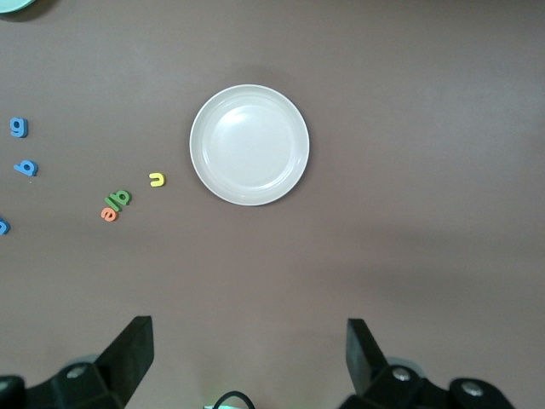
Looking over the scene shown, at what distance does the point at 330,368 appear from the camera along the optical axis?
0.653m

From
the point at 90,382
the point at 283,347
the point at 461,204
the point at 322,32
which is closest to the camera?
the point at 90,382

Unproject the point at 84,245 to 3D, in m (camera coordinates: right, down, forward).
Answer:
(-0.358, 0.075, 0.617)

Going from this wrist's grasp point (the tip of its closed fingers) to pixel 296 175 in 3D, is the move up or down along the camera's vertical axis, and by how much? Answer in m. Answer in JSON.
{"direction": "up", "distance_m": 0.112}

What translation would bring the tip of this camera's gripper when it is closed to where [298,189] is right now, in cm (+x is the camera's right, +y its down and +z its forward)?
(5.3, -8.9, 42.1)

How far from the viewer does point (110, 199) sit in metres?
0.594

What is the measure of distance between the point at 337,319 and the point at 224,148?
384 mm

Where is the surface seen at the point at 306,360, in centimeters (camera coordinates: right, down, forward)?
(6.2, 30.7, 65.0)

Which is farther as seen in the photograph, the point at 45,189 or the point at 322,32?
the point at 45,189

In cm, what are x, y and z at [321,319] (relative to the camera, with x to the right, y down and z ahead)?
(9.0, 21.7, 63.2)

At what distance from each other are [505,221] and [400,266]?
201 mm

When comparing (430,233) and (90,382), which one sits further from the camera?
(430,233)

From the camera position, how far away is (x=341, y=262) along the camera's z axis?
60.8 centimetres

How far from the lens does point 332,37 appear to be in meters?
0.533

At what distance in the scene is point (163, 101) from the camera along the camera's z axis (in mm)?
560

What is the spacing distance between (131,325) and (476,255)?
632 mm

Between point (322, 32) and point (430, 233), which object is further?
point (430, 233)

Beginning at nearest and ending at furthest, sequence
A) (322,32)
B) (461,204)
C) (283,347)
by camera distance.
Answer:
(322,32) < (461,204) < (283,347)

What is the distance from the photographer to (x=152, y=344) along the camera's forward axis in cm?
15.8

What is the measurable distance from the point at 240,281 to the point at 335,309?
0.616 feet

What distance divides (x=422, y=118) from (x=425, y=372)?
0.489 meters

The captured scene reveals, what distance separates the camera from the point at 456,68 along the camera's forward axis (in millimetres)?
538

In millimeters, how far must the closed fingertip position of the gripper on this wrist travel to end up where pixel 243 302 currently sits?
486

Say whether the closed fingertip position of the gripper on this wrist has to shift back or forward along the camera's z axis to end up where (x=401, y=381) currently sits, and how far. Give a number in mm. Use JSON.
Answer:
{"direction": "back", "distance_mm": 64}

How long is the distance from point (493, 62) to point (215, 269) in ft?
1.948

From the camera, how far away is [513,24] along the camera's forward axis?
1.717ft

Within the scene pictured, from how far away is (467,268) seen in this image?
0.605 metres
